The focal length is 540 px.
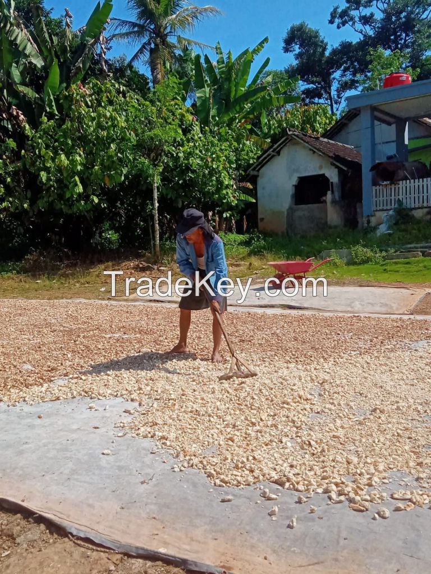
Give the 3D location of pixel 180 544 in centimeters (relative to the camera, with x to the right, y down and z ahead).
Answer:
(-14, 106, 221)

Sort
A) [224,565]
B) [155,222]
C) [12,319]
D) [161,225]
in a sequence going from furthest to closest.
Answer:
[161,225] > [155,222] > [12,319] > [224,565]

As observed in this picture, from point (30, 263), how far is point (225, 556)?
42.3 feet

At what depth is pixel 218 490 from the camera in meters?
2.61

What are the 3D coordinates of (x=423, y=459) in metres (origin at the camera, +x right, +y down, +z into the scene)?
(1.09, 0.90, 2.80)

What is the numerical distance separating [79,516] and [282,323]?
484 centimetres

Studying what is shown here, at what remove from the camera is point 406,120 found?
644 inches

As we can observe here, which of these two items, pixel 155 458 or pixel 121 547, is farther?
pixel 155 458

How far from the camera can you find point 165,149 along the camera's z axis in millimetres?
13336

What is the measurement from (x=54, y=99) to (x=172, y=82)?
9.78ft

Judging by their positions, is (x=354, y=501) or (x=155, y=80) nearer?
(x=354, y=501)

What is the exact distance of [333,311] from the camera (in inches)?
321

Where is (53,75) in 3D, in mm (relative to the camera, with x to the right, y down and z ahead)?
(-3829, -4993, 12664)

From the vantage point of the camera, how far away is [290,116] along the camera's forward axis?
67.0 feet

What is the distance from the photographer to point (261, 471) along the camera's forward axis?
275 cm

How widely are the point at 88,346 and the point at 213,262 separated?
192cm

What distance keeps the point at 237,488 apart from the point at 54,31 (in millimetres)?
19178

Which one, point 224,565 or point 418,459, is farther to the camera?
point 418,459

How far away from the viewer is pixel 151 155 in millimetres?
13461

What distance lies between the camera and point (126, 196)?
48.7ft

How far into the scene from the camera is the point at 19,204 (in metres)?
12.9

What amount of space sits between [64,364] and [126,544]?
3.10 m

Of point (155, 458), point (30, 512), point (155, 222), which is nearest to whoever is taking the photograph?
point (30, 512)
